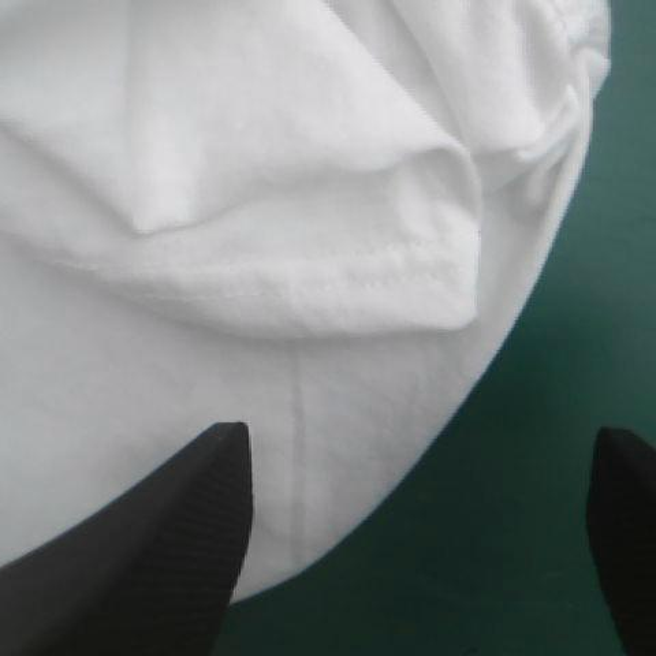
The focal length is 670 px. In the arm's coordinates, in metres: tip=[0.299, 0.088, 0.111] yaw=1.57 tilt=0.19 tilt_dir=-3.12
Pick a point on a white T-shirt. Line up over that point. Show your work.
White T-shirt: pixel (250, 204)
Where the gripper would land: (420, 425)
Gap right in the image ~ -0.033 m
Gap up in the image ~ 0.047 m
Image right, in the arm's axes = (cos(yaw), sin(yaw)) = (cos(1.57), sin(1.57)) = (0.001, 1.000)
Image up, in the arm's axes = (-sin(yaw), cos(yaw)) = (-1.000, 0.001)
Move = gap right * image right + gap up * image up = -0.033 * (0.001, 1.000) + 0.047 * (-1.000, 0.001) = (-0.047, -0.033) m
New position = tip + move = (0.299, 0.088) + (-0.047, -0.033) = (0.252, 0.055) m
Length of the move = sqrt((-0.047)**2 + (-0.033)**2) = 0.057 m
Lined up already (within 0.02 m)? 0.057 >= 0.02, so no
